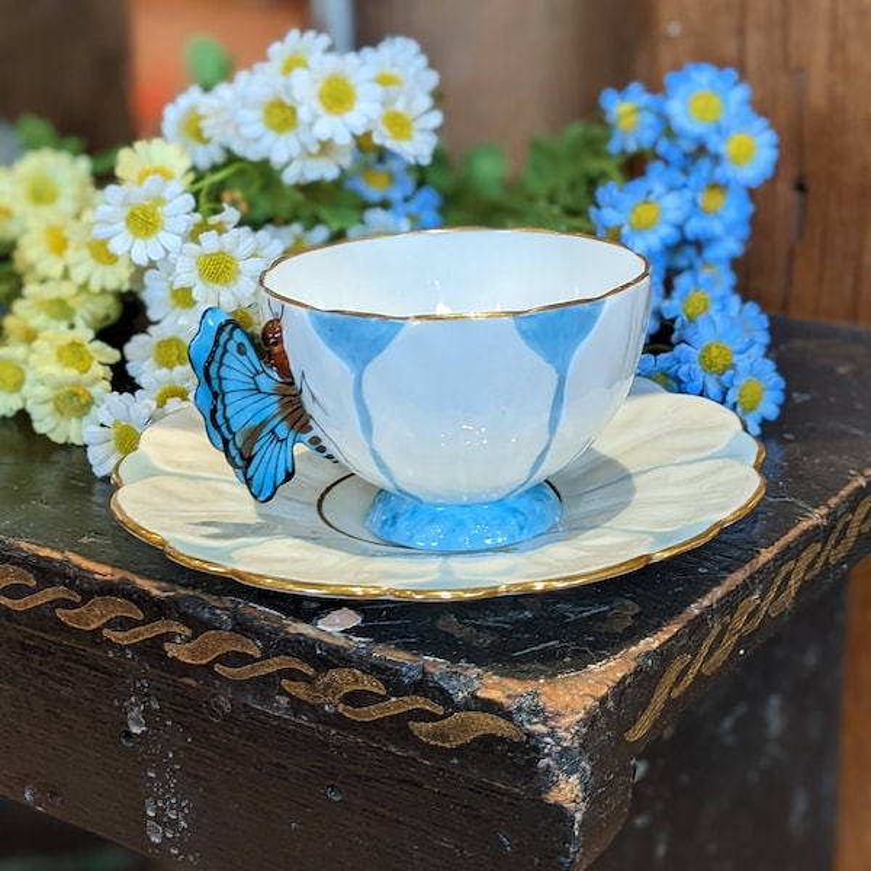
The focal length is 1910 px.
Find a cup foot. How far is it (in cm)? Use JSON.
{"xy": [463, 520], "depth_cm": 40.7}
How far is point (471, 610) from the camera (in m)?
0.388
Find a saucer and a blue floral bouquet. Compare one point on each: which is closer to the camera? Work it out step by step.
Saucer: at (333, 542), depth ≈ 40.1 cm
Blue floral bouquet: at (696, 232), depth ≈ 54.7 cm
Comparison: 40.1 < 54.7
Closer: saucer
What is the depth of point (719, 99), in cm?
55.5
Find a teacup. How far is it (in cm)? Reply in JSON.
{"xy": [434, 372], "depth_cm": 38.0}
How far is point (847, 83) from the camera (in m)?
0.589
